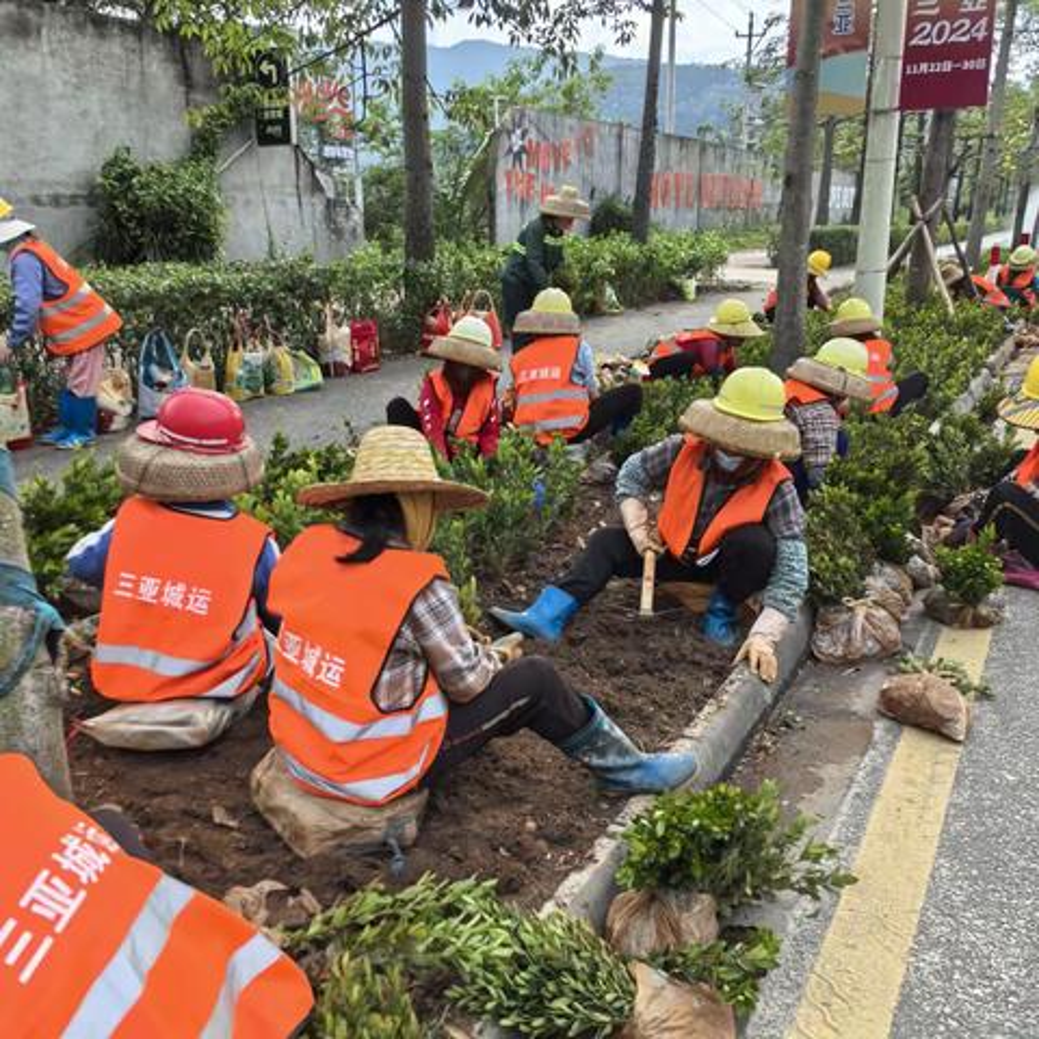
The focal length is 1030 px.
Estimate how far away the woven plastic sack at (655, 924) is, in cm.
252.1
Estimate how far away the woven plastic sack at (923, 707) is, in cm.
386.1
